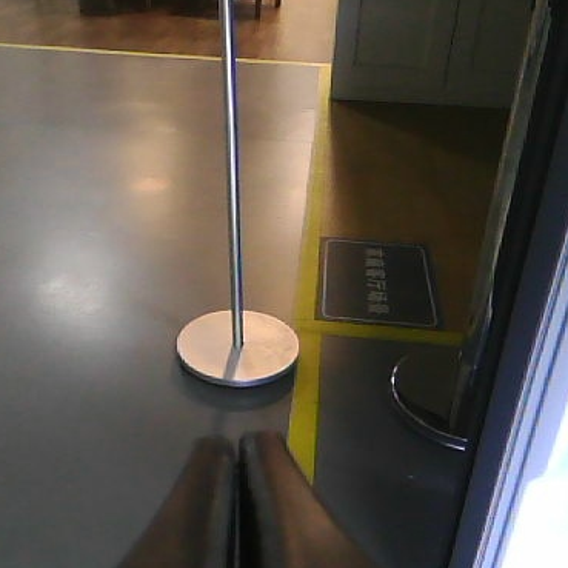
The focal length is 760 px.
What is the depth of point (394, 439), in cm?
145.6
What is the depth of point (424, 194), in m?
2.455
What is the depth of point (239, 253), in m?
1.526
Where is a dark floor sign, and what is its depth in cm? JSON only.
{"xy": [373, 282], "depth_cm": 197.6}
